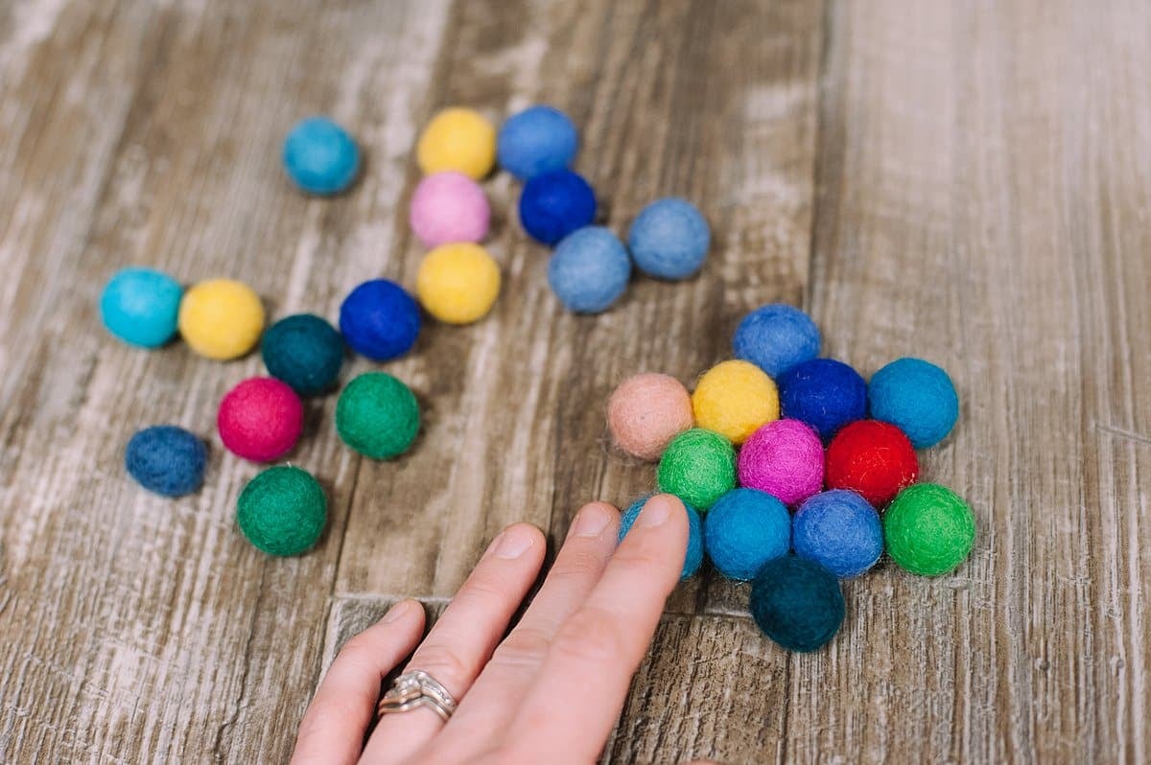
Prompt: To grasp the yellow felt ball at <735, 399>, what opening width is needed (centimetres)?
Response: 2.3 centimetres

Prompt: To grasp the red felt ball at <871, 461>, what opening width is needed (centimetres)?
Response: 2.3 centimetres

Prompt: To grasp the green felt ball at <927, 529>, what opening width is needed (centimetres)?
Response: 2.3 centimetres

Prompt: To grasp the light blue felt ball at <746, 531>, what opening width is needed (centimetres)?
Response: 2.2 centimetres

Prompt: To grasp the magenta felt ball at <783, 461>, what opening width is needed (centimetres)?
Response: 2.2 centimetres

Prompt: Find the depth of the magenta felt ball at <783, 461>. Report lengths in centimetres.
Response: 37.7 centimetres

